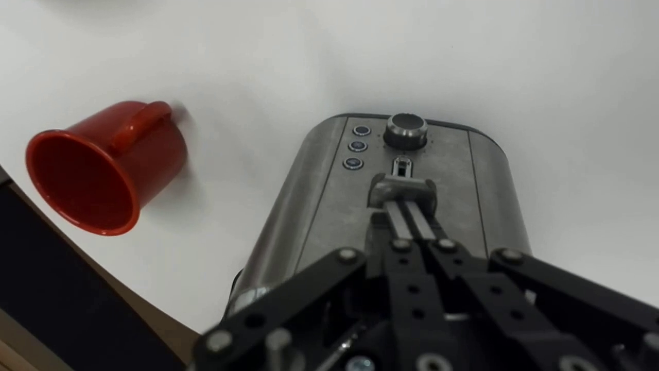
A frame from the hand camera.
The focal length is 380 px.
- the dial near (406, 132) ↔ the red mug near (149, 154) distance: 201 millimetres.
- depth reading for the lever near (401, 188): 173 millimetres.
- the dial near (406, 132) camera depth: 230 millimetres.
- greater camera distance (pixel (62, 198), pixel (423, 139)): Pixel (62, 198).
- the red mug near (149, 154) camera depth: 298 millimetres.
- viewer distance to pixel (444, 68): 270 millimetres.
